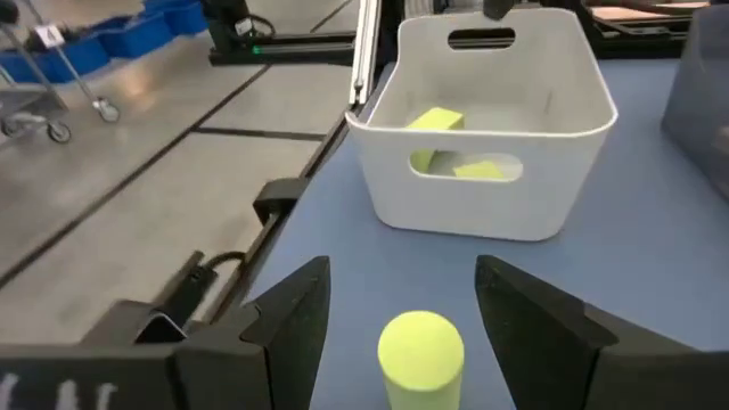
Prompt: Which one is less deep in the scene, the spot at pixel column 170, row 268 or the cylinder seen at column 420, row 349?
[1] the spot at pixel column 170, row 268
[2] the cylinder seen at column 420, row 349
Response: [2]

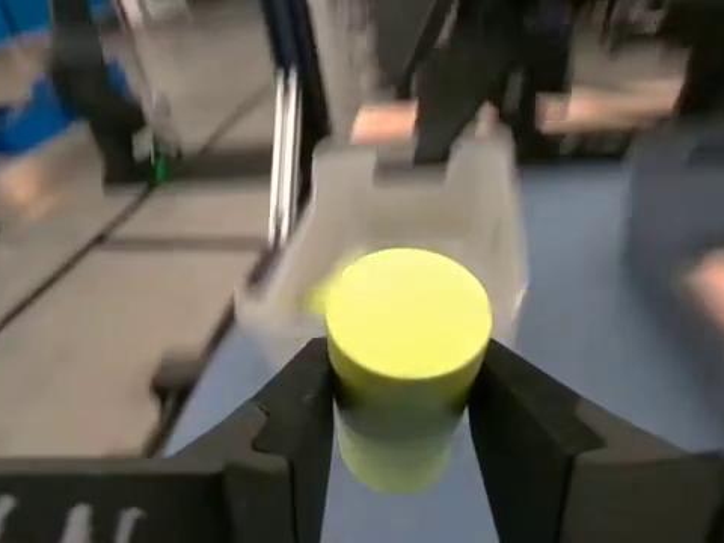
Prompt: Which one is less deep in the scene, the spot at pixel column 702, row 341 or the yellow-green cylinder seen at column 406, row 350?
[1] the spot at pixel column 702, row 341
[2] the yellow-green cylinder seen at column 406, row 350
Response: [2]

